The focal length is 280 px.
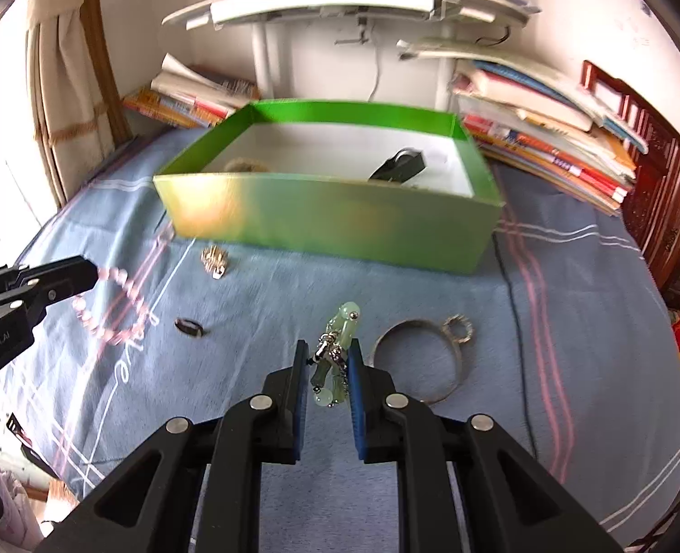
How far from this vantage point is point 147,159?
15.29 inches

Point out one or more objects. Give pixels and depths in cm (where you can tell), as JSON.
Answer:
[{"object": "silver bangle", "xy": [417, 359]}, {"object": "gold brooch", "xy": [215, 260], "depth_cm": 21.2}, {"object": "dark ring", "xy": [190, 326]}, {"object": "black cable", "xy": [514, 309]}, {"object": "small sparkly ring", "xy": [458, 328]}]

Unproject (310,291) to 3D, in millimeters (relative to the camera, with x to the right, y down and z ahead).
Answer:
(-22, 11, 207)

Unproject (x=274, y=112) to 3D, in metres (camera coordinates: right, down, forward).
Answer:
(-0.086, -0.220, 0.321)

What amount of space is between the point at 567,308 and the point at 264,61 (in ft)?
1.97

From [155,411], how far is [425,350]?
18.7cm

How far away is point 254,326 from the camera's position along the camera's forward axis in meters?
0.19

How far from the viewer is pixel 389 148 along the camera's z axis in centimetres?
33.7

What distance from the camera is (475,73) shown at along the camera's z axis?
26.3cm

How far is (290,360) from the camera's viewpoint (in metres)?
0.17

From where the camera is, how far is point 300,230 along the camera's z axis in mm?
211

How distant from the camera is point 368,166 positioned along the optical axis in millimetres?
322

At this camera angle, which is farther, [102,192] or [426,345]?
[102,192]

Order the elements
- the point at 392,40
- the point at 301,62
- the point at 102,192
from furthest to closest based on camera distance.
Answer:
1. the point at 301,62
2. the point at 392,40
3. the point at 102,192

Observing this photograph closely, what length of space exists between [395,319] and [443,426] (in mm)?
126

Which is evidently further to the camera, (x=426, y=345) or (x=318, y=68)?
(x=318, y=68)

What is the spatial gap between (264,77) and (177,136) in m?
0.21

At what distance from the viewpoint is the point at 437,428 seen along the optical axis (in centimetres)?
6.2
